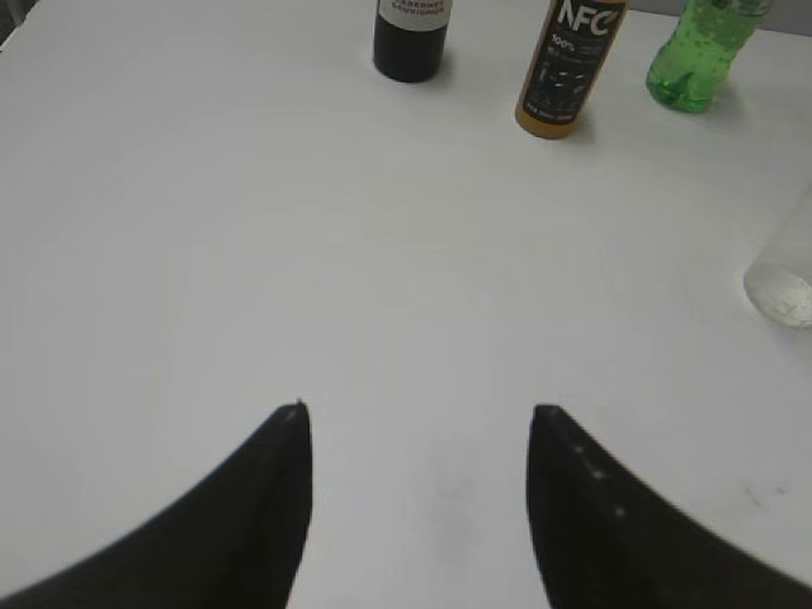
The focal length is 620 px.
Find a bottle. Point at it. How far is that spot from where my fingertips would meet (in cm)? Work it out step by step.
Where the fingertips would meet: pixel (421, 454), depth: about 12.0 cm
Bottle: pixel (579, 31), depth: about 44.0 cm
Forward = object depth - fingertip depth = 44.0 - 12.0 = 32.0 cm
Right of the fingertips: about 11.6 cm
Down from the fingertips: about -21.2 cm
Total distance = sqrt(forward^2 + right^2 + down^2) = sqrt(32.0^2 + 11.6^2 + (-21.2)^2) = 40.1 cm
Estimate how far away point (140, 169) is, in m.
0.46
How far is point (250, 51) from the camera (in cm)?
55.6
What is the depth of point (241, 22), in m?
0.58
